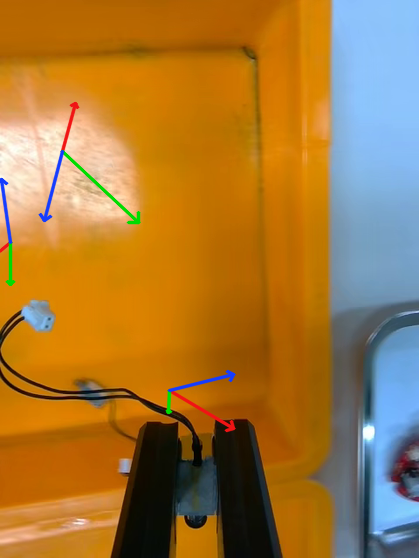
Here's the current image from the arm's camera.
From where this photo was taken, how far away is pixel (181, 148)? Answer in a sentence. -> Measured from the camera, pixel (181, 148) is 24.0cm away.
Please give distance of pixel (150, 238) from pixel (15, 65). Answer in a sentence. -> Pixel (15, 65) lies at a distance from pixel (150, 238) of about 14.1cm.
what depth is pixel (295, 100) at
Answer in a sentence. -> The depth of pixel (295, 100) is 18.3cm.
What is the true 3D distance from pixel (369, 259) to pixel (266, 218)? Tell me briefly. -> Straight-line distance, pixel (369, 259) to pixel (266, 218): 9.4cm.
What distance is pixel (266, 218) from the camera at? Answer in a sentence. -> The distance from the camera to pixel (266, 218) is 25.3cm.
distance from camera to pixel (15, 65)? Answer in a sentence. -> Looking through the camera, pixel (15, 65) is about 21.9cm away.
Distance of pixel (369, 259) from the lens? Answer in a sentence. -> In camera coordinates, pixel (369, 259) has a depth of 27.4cm.
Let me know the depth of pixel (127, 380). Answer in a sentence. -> From the look of it, pixel (127, 380) is 27.1cm from the camera.
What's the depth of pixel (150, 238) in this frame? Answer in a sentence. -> Pixel (150, 238) has a depth from the camera of 25.1cm.
